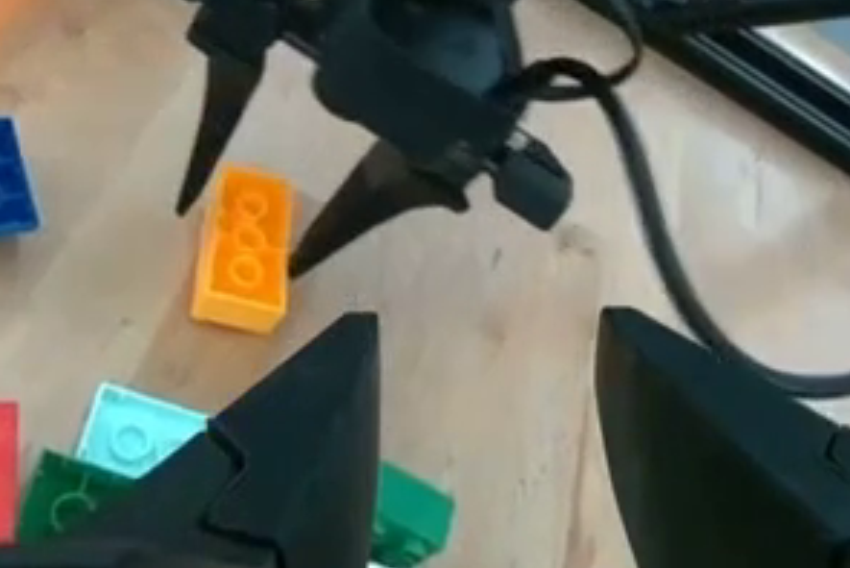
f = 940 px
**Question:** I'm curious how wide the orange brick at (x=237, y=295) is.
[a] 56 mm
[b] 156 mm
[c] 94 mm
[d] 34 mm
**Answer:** [d]

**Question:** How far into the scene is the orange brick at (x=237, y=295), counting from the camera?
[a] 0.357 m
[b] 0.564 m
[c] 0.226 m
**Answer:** [a]

